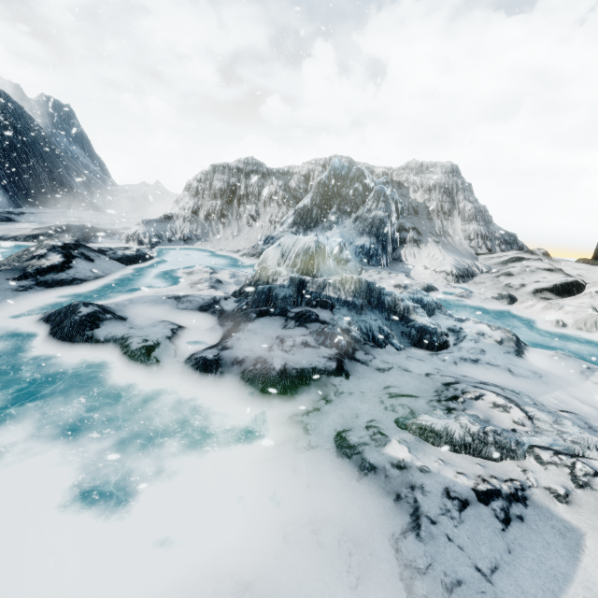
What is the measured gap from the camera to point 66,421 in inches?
155

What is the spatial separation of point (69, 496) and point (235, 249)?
551 inches

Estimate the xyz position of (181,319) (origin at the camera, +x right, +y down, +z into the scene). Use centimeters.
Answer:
(-265, 45, 677)

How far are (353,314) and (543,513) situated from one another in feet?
13.3

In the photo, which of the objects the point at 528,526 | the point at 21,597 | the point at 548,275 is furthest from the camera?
the point at 548,275

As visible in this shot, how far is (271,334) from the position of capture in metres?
5.57

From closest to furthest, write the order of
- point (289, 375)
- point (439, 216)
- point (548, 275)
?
1. point (289, 375)
2. point (548, 275)
3. point (439, 216)

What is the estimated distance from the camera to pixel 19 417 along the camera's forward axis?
3945mm

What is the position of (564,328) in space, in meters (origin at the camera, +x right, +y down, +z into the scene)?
(7.07, 0.78, 7.95)

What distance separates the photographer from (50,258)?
8.88m

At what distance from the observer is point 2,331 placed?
5.86m

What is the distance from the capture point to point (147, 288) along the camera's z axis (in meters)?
8.93

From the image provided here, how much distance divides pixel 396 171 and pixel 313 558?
21.0m

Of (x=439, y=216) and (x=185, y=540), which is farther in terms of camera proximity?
(x=439, y=216)

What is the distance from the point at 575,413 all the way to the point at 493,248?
546 inches

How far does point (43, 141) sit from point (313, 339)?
39614mm

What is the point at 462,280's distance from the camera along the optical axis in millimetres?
12180

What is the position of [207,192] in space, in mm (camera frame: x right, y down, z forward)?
(-5618, -6597, 18438)

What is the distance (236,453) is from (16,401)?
335 cm

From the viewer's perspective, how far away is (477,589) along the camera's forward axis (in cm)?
221

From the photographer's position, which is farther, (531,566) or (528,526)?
(528,526)

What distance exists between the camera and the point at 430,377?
15.8 feet
